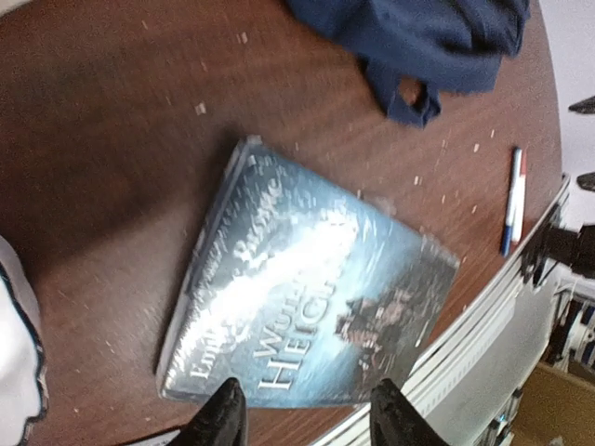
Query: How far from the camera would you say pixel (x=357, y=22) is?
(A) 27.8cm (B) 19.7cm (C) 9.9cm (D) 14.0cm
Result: D
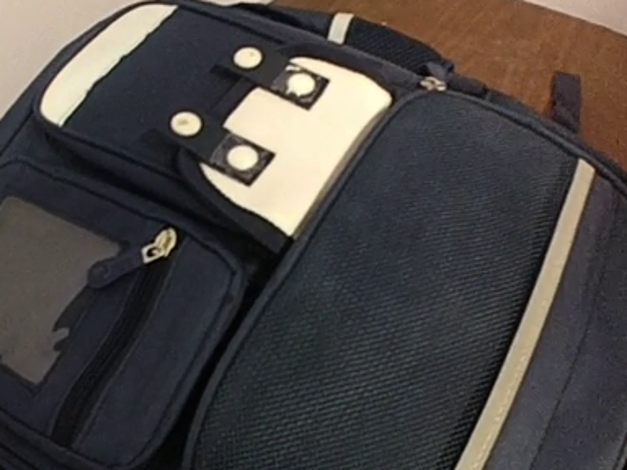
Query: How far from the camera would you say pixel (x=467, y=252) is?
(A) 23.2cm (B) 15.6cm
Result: A
